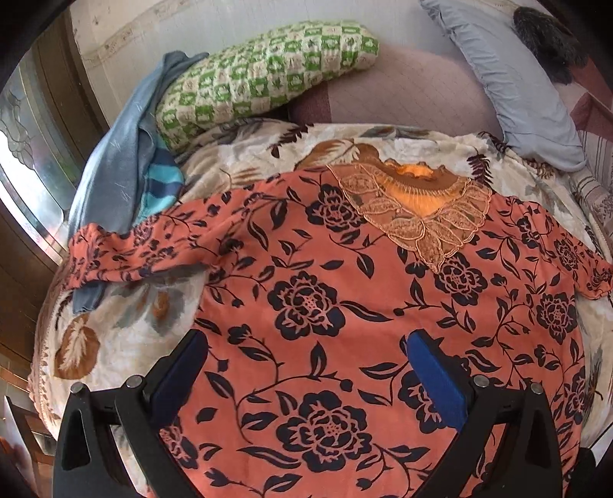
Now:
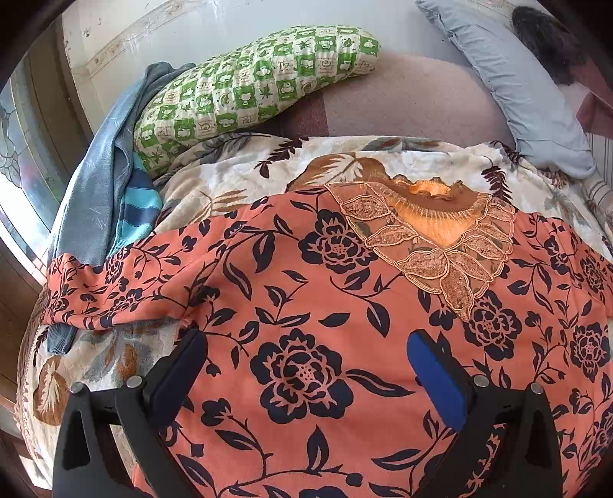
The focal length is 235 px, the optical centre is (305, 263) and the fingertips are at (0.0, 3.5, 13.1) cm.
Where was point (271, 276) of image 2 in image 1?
[284, 233]
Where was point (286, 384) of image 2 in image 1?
[295, 310]
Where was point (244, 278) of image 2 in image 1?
[263, 234]
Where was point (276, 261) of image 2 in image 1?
[288, 221]
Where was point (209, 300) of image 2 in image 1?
[235, 250]
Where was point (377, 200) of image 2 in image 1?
[369, 178]
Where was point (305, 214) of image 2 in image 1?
[311, 187]
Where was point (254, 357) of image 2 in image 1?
[271, 291]
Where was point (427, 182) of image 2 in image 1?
[413, 165]
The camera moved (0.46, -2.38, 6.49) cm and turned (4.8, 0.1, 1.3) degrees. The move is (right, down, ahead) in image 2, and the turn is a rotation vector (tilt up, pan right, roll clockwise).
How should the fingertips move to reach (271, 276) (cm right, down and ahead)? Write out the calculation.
Same point in image 1: (284, 233)
Lens distortion: small
Without the rotation = (284, 233) rotated by (-4.8, -0.1, -1.3) degrees = (283, 253)
Parallax in y = 253 − 276 = -23 px
Pixels from centre = 253 − 263 = -10 px
Depth = (focal length × move down − pixels from centre × move ahead) ÷ parallax = (235 × (-2.38) − (-10) × 6.49) ÷ (-23) = (-559.3 − (-64.9)) ÷ (-23) = -494.4 ÷ (-23) = 21.5 cm
Right of the camera = (x − centre x) × depth ÷ focal length = (271 − 305) × 21.5 ÷ 235 = -3.1 cm
Down from the camera = (y − centre y) × depth ÷ focal length = (276 − 263) × 21.5 ÷ 235 = 1.2 cm
Offset = (right, down, depth) − fingertips = (-3.1, 1.2, 21.5) − (0.0, 3.5, 13.1) = (-3.1, -2.3, 8.4) cm
Between the fingers? no
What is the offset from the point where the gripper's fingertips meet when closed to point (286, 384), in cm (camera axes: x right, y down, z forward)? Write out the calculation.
Same point in image 1: (295, 310)
Lens distortion: too large to triangulate
Estimated depth ≈ 15.4 cm
Right of the camera ≈ -1.4 cm
Down from the camera ≈ 8.8 cm
Offset = (right, down, depth) − fingertips = (-1.4, 8.8, 15.4) − (0.0, 3.5, 13.1) = (-1.4, 5.3, 2.3) cm
Between the fingers? no
